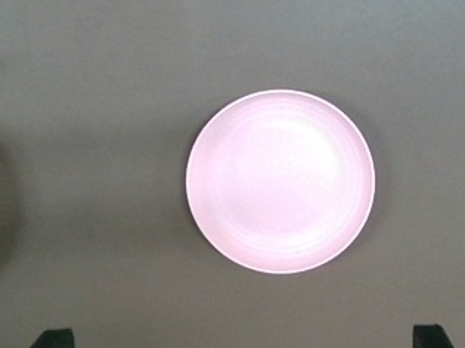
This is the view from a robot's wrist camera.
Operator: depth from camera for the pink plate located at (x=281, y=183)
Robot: About 0.608 m from the camera.
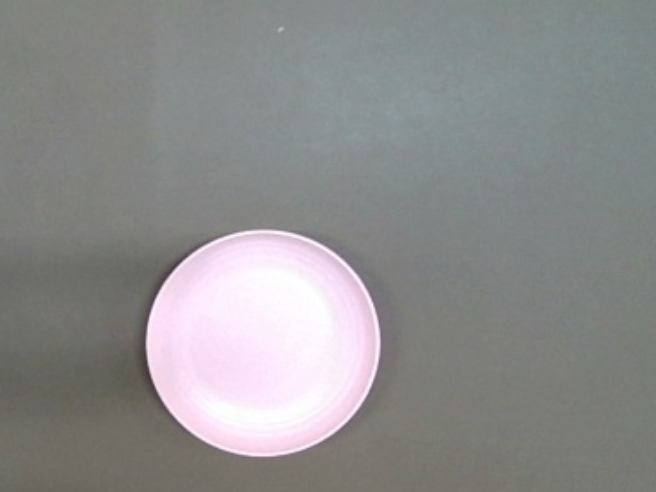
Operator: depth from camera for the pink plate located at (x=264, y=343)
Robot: About 0.592 m from the camera.
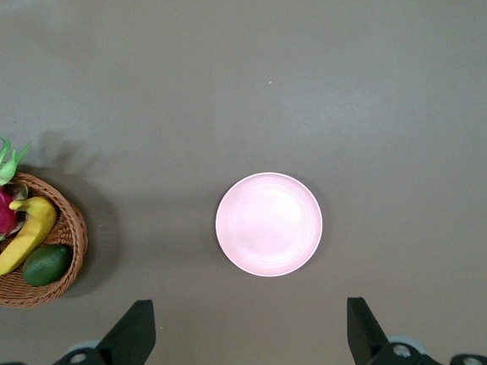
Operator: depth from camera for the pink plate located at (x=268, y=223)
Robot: About 0.615 m from the camera.
